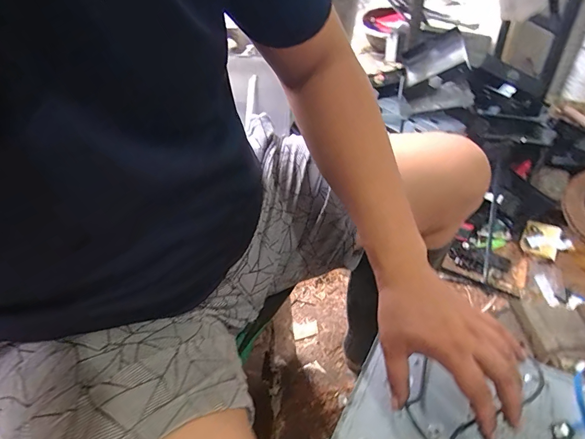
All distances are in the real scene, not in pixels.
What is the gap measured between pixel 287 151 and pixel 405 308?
0.253 metres

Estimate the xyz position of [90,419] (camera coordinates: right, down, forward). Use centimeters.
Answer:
(-12.4, 12.3, 24.5)

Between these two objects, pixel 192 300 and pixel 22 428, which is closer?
pixel 22 428

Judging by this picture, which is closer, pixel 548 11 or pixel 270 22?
pixel 270 22

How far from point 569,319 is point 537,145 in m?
0.893

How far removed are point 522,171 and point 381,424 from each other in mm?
1050

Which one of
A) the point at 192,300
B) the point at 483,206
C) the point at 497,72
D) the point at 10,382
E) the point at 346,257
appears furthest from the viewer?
the point at 497,72

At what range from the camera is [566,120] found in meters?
1.240

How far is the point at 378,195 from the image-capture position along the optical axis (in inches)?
13.45

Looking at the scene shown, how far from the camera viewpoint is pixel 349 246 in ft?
1.600

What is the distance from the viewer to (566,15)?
1.083 m

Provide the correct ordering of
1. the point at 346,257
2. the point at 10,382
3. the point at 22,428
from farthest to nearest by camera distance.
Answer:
the point at 346,257 → the point at 10,382 → the point at 22,428

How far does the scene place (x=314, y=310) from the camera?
0.901 meters

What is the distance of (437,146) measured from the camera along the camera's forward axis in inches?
19.88

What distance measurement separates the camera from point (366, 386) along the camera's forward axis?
0.377 metres

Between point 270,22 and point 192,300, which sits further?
point 192,300

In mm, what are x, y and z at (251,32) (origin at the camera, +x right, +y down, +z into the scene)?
(-33, -155, 320)

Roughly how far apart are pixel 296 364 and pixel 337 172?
1.800 feet

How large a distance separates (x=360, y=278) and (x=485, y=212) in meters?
0.595

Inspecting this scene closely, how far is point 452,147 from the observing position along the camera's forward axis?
1.620 ft

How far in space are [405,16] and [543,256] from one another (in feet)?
3.548

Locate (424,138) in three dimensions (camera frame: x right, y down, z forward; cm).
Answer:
(18.3, -11.2, 51.6)

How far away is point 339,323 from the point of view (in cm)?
86.0
